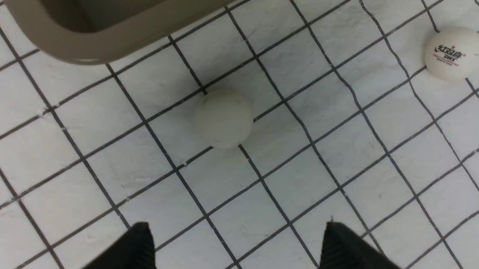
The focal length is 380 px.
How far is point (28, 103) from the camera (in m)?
0.26
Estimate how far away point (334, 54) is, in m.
0.30
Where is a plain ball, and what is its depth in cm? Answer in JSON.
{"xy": [223, 117], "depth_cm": 25.8}
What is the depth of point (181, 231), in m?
0.27
